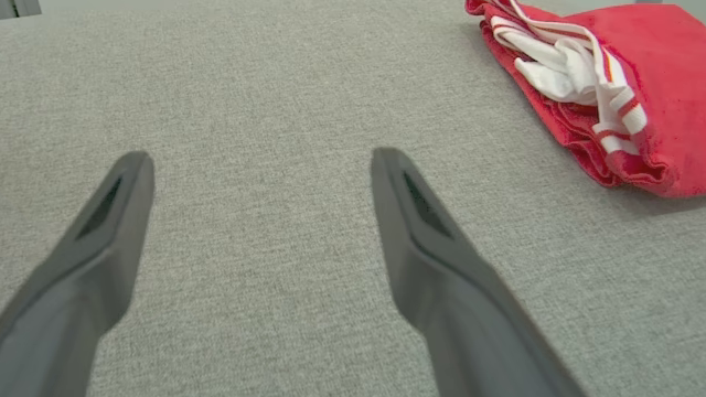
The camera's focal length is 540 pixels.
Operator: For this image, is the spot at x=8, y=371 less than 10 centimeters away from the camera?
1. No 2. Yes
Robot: 2. Yes
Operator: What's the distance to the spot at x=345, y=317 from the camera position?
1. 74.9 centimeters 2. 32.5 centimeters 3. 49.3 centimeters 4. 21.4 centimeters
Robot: 4. 21.4 centimeters
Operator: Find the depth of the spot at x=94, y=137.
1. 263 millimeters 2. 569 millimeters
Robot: 1. 263 millimeters
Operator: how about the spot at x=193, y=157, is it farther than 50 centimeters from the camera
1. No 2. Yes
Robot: 1. No
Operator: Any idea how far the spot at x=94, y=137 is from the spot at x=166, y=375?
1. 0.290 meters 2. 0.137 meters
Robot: 2. 0.137 meters
